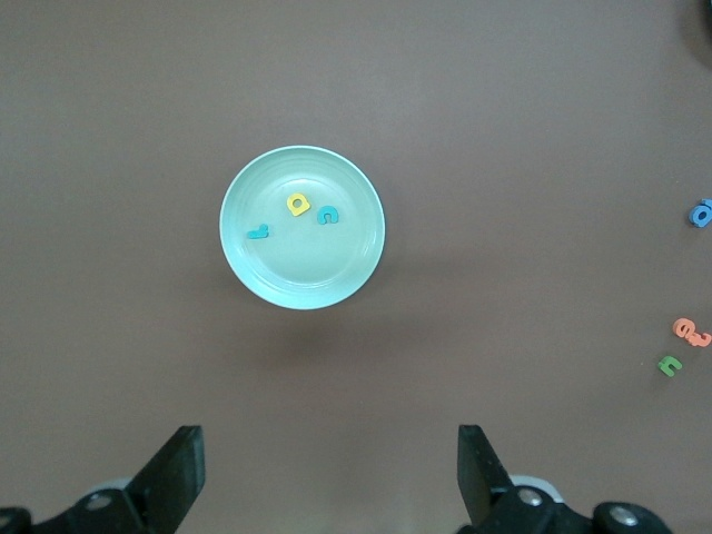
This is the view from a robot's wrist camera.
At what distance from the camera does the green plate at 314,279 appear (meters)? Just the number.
0.55
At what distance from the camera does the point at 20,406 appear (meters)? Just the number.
0.59
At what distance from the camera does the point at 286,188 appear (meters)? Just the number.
0.53
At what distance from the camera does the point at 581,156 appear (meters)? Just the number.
0.53
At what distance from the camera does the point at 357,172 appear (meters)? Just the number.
0.51
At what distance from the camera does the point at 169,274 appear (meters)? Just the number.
0.55
